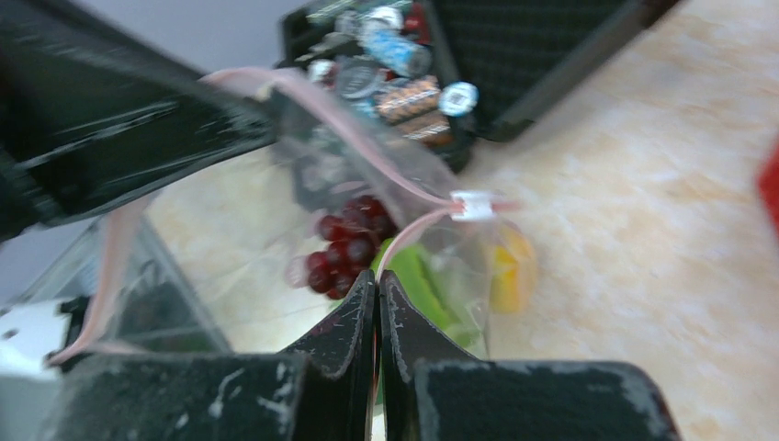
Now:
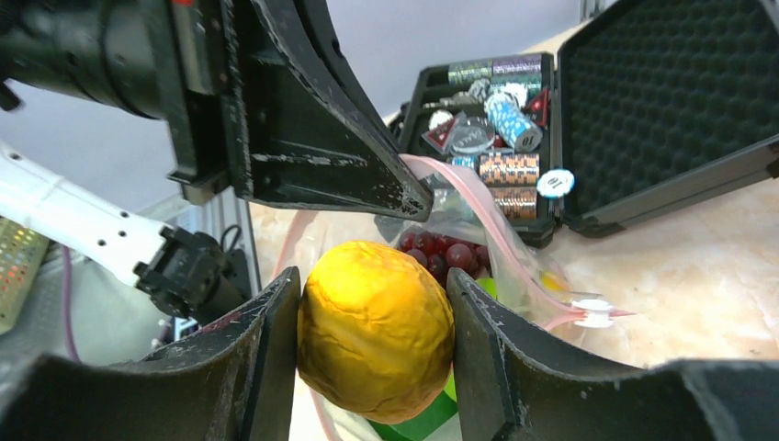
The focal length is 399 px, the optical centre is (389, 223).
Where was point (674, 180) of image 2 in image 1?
[566, 60]
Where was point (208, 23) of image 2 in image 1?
out of view
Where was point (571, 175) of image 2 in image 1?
[471, 86]
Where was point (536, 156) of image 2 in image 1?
[430, 77]
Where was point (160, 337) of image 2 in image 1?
hidden
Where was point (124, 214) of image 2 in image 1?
[3, 312]
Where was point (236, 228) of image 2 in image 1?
[152, 262]
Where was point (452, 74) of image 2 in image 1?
[314, 16]
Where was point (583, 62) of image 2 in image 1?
out of view
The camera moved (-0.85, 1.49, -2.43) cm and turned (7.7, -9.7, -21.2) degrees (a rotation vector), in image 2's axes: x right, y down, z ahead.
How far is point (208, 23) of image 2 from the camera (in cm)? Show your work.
Same point in image 1: out of view, so can't triangulate
Depth ≈ 13.1 cm
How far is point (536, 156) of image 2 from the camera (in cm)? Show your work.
Same point in image 1: (430, 77)
Lens distortion: small
Corrected for the turn = (430, 77) rotated by (-7.7, 9.7, 21.2) degrees = (537, 166)
Shift in y = 166 − 156 = 10 px
Pixels from centre = 166 − 223 = -57 px
Depth = (focal length × move down − pixels from centre × move ahead) ÷ shift = (399 × 1.49 − (-57) × (-2.43)) ÷ 10 = (594.51 − 138.51) ÷ 10 = 456 ÷ 10 = 45.6 cm
